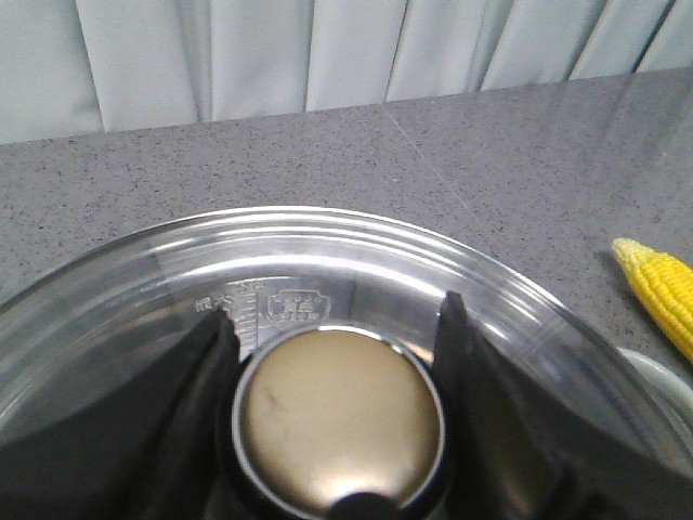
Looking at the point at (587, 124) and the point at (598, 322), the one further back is the point at (587, 124).
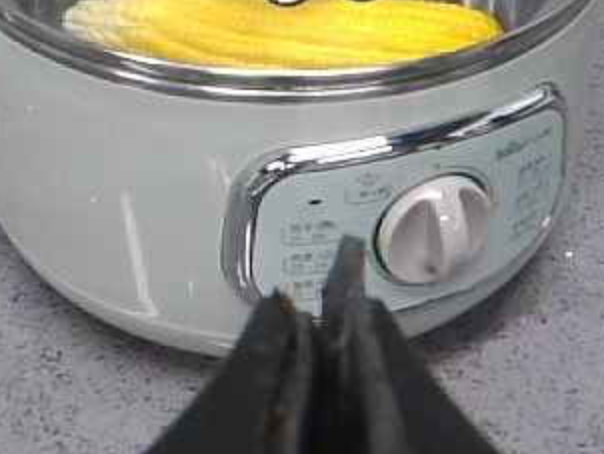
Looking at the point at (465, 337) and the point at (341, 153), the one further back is the point at (465, 337).
